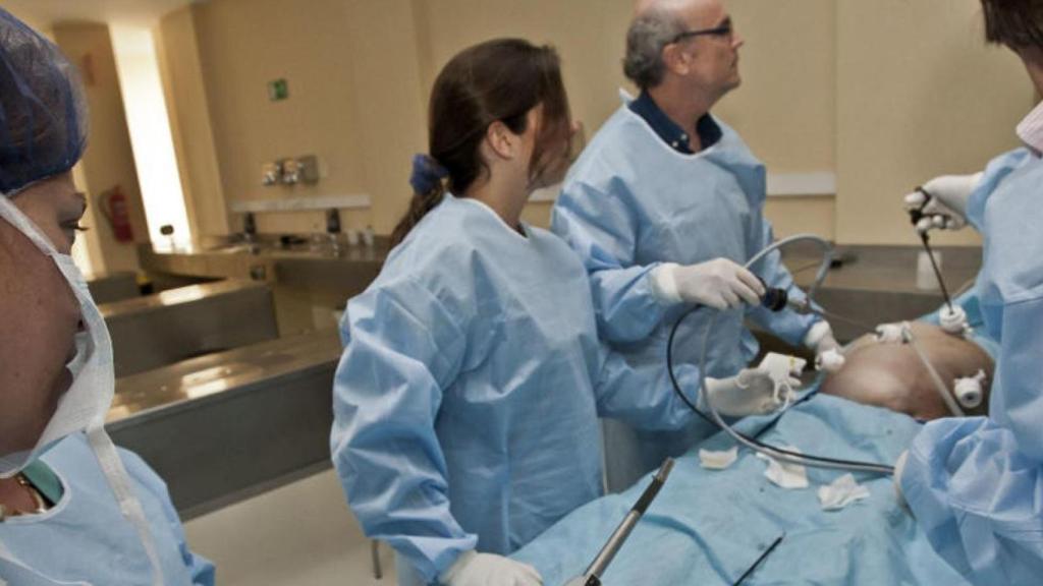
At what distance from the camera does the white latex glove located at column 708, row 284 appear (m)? 1.59 meters
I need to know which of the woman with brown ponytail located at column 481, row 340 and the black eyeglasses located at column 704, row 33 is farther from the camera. The black eyeglasses
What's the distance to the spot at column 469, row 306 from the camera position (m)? 1.40 meters
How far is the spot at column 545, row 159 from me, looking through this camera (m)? 1.53 meters
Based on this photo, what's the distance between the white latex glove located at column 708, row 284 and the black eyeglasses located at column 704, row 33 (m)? 0.56 meters
